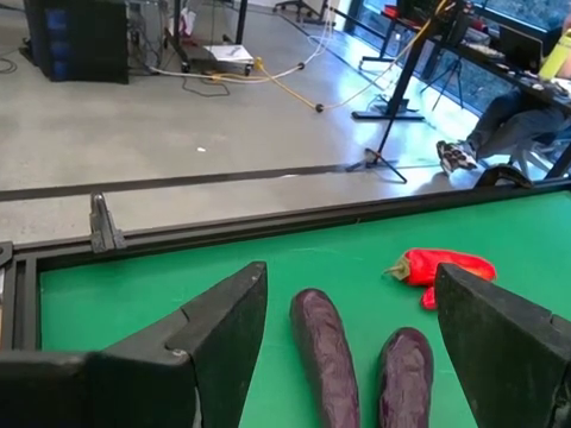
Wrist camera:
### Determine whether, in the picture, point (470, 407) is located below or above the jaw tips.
Below.

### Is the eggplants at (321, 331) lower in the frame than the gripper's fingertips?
Yes.

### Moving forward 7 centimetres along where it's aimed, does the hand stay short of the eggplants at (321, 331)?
Yes.

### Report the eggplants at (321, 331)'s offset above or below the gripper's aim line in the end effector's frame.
12.8 centimetres down.

